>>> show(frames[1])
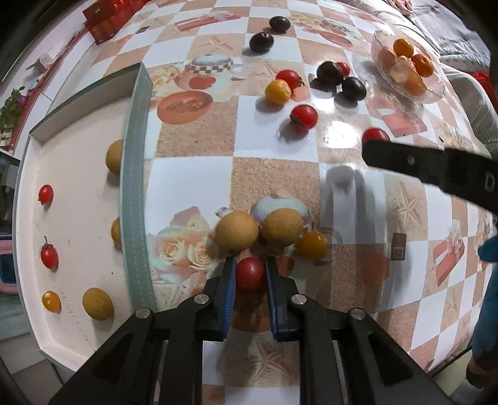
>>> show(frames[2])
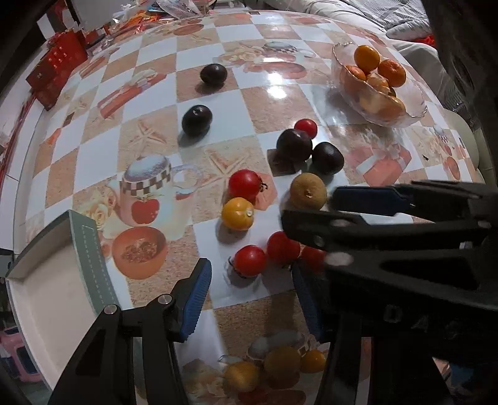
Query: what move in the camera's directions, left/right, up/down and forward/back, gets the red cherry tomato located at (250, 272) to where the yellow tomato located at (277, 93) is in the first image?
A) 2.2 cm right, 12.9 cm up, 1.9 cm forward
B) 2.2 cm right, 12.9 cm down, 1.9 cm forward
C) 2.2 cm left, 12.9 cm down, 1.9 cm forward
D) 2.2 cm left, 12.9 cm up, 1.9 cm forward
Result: A
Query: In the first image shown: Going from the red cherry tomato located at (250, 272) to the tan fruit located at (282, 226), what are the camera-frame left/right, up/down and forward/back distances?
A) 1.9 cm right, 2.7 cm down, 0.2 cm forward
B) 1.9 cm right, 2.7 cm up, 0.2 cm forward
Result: B
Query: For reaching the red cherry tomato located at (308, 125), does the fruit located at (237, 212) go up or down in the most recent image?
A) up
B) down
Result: A
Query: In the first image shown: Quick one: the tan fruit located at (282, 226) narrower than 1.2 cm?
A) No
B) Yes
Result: A
